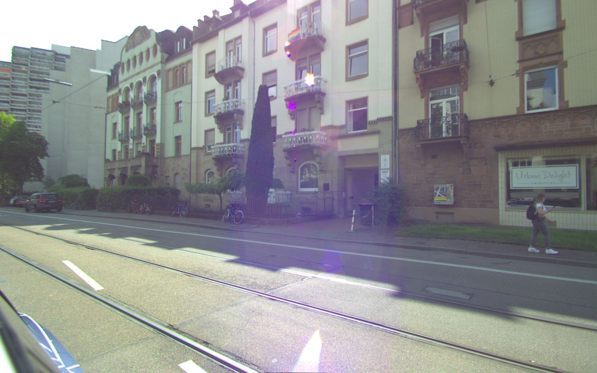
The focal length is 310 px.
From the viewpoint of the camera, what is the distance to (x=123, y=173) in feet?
111

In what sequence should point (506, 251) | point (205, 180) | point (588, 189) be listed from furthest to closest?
point (205, 180), point (588, 189), point (506, 251)

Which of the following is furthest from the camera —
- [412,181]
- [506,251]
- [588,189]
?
[412,181]

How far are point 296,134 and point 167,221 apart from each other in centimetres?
943

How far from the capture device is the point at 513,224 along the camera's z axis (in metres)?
14.2

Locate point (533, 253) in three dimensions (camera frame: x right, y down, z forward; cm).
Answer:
(653, 180, 845)

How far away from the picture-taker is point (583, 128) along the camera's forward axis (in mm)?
12878

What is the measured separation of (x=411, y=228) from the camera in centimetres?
1263

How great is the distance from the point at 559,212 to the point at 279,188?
45.1 ft

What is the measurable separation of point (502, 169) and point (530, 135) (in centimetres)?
180

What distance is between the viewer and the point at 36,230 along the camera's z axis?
13.2 m

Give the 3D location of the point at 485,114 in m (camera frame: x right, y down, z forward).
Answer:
(9.29, -3.36, 15.04)

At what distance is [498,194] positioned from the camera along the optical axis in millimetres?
14602

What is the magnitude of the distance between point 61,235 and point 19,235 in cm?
137

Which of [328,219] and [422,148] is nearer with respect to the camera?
[422,148]

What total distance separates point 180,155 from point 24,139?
1248 inches

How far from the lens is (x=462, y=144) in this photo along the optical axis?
1537 cm

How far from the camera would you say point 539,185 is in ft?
44.8

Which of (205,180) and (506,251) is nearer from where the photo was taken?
(506,251)

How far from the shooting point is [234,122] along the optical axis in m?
25.8

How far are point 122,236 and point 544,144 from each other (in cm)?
1718

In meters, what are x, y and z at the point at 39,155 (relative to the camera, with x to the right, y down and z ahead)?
(-37.51, -4.32, 45.83)
